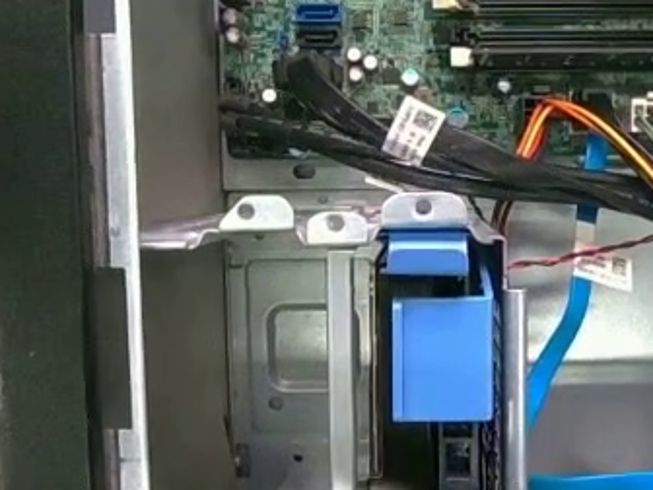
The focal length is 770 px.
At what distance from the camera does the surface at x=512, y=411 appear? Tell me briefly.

The depth of the surface at x=512, y=411 is 17.0 cm.

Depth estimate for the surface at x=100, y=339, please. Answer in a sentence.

The range from the camera to the surface at x=100, y=339 is 15.6 cm.

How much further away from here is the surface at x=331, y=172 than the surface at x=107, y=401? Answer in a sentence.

Measured from the camera, the surface at x=331, y=172 sits behind the surface at x=107, y=401 by 15.3 cm.

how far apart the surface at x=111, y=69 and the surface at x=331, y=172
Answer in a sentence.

A straight line from the surface at x=111, y=69 to the surface at x=331, y=172 would be 16.4 cm long.

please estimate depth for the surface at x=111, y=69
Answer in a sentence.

The camera sees the surface at x=111, y=69 at a depth of 15.3 cm.

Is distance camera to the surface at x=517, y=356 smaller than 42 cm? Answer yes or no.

yes

